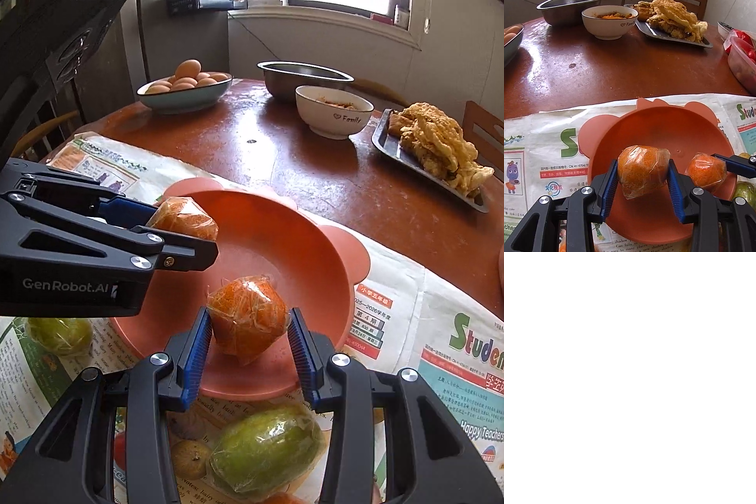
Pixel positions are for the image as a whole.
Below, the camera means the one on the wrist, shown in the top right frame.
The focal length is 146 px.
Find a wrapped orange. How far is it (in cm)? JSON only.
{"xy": [642, 171], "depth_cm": 9.4}
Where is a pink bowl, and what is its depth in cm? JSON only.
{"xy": [665, 124], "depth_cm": 16.3}
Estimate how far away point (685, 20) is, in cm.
25.7
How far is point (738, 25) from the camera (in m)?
0.60
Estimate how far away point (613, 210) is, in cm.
10.6
